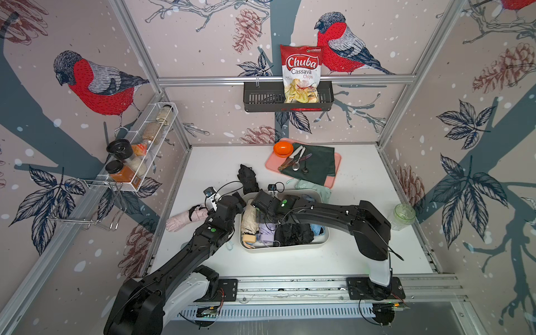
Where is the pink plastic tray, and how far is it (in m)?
(292, 142), 1.229 m
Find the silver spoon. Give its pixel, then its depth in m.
(296, 166), 1.121 m
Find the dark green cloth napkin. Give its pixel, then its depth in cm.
(313, 164), 111.9 cm
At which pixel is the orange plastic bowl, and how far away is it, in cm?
(282, 149), 116.6 cm
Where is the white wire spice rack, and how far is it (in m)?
(147, 140), 0.765 m
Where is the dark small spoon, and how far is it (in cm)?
(305, 170), 108.0 cm
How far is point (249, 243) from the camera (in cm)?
81.9
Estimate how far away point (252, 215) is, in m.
0.839
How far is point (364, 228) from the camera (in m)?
0.464
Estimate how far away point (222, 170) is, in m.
1.111
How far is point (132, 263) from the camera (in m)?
0.801
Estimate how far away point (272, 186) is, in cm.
78.6
